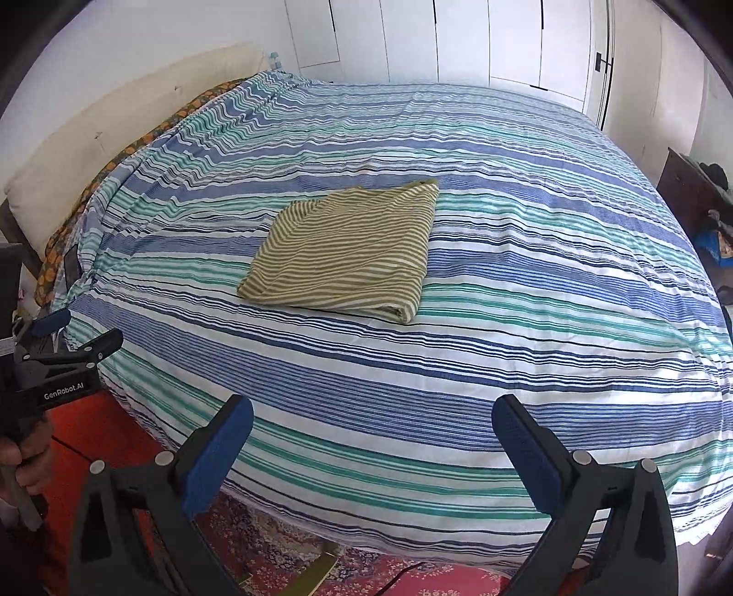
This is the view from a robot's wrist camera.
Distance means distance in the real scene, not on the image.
Euclidean distance the point at <436, 328> to the point at <582, 368>	7 inches
depth offset the point at <235, 222> relative to the point at <582, 368>	9 inches
camera-to-point at <418, 325> distance	11 inches
the point at <365, 532> camera depth	7 inches
